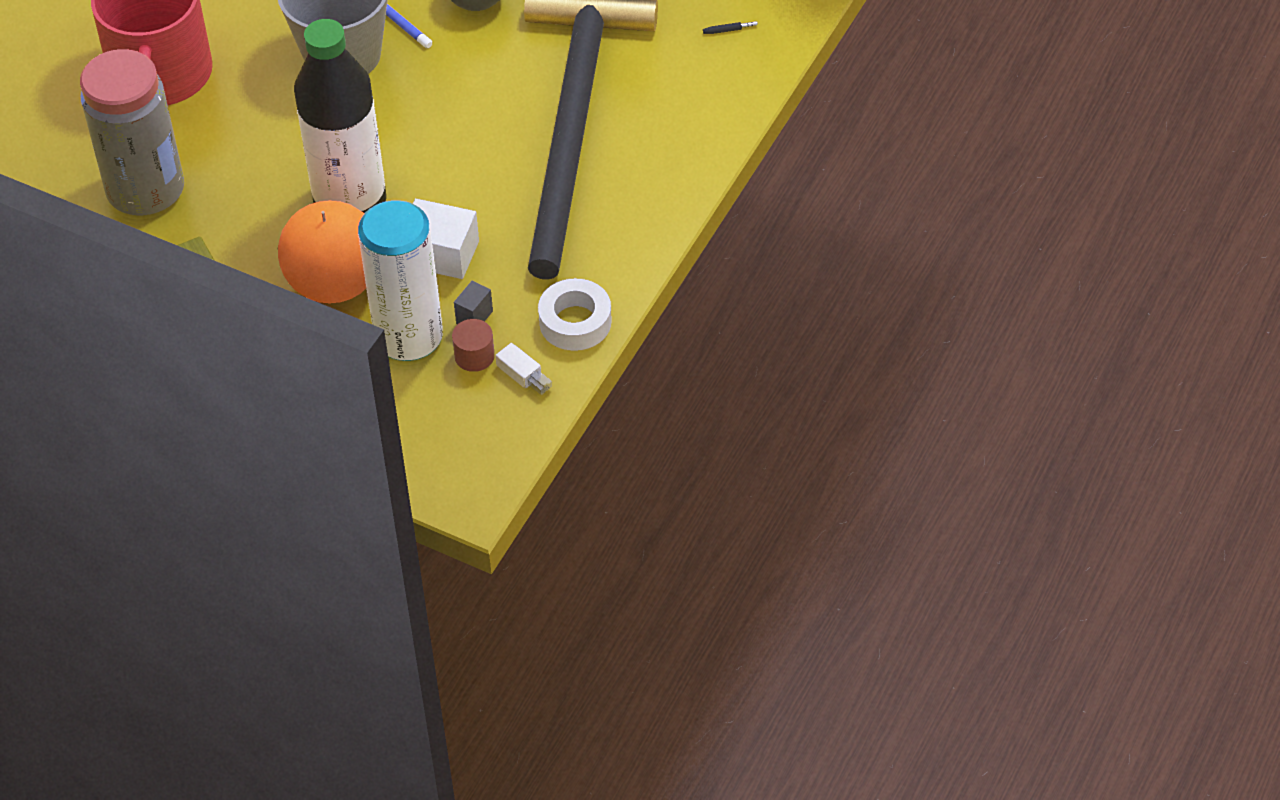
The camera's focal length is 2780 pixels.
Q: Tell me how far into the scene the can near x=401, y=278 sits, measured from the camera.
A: approximately 2.1 m
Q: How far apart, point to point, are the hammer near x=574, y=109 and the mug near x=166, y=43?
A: approximately 0.3 m
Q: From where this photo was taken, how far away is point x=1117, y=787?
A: approximately 2.6 m
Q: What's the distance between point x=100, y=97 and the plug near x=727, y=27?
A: approximately 0.5 m
